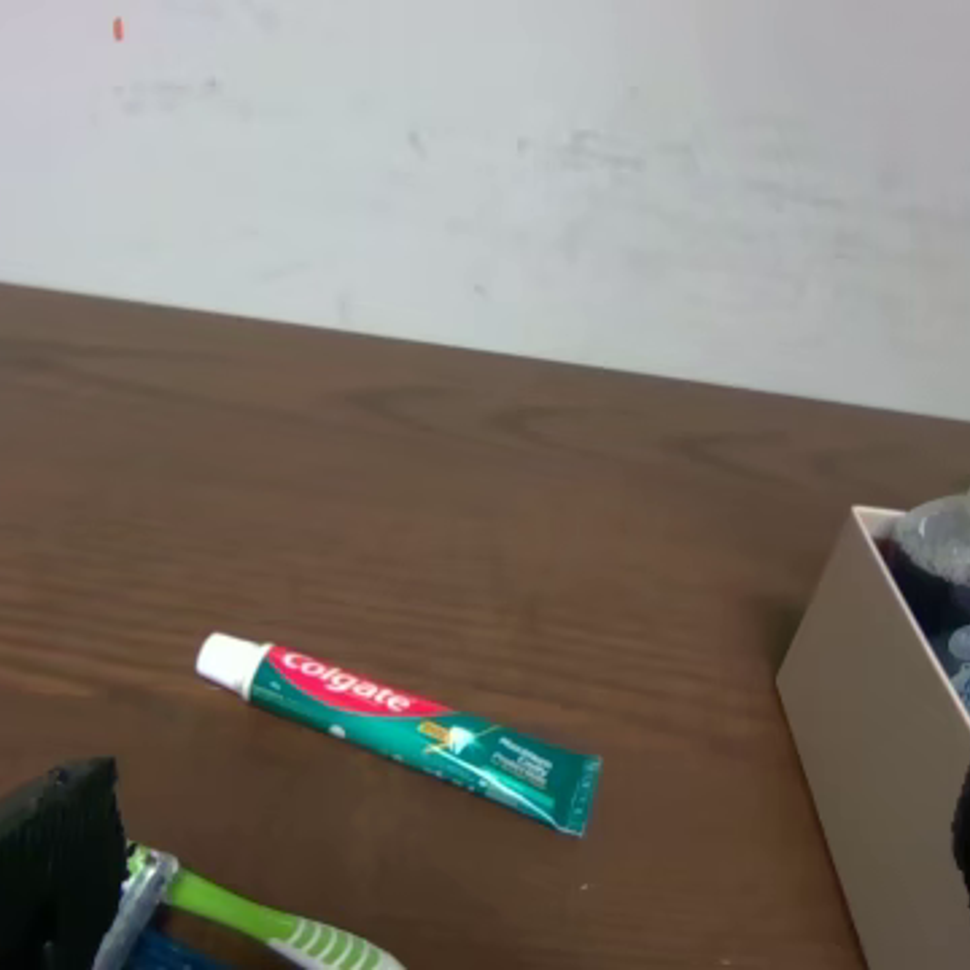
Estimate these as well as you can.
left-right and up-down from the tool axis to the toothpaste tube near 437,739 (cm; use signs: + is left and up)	2.8, -13.4
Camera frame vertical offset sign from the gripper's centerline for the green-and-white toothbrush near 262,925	down
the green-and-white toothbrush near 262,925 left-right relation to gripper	left
